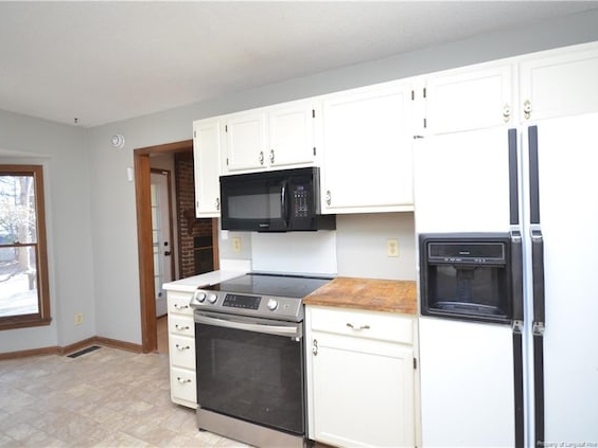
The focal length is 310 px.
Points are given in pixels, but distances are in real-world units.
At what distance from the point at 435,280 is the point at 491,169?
0.56 m

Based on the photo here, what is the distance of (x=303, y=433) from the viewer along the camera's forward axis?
1819 mm

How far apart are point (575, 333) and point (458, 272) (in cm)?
47

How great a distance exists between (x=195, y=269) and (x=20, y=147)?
2658 millimetres

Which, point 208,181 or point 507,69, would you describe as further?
point 208,181

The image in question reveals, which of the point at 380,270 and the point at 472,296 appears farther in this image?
the point at 380,270

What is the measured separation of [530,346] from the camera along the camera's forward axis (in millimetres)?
1271

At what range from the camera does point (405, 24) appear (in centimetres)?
183

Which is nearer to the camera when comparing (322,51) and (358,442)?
(358,442)

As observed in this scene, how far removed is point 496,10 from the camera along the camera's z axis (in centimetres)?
170

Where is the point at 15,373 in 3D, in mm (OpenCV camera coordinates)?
(-2715, 1435, 3131)

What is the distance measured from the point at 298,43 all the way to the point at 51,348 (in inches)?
159

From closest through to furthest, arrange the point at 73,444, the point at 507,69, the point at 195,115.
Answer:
the point at 507,69
the point at 73,444
the point at 195,115

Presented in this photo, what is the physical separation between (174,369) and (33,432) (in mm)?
977

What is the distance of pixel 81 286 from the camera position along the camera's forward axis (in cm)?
372

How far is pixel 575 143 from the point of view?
119cm

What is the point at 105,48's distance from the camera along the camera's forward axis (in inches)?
79.6

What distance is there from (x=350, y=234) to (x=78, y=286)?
327 centimetres

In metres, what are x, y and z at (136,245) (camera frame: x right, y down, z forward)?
(-1.75, 0.23, 3.48)

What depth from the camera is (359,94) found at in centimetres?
194

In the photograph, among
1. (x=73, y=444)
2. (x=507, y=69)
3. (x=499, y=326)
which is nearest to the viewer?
(x=499, y=326)

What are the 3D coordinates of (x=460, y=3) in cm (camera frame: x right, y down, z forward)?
(87, -118, 164)

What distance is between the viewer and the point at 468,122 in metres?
1.67
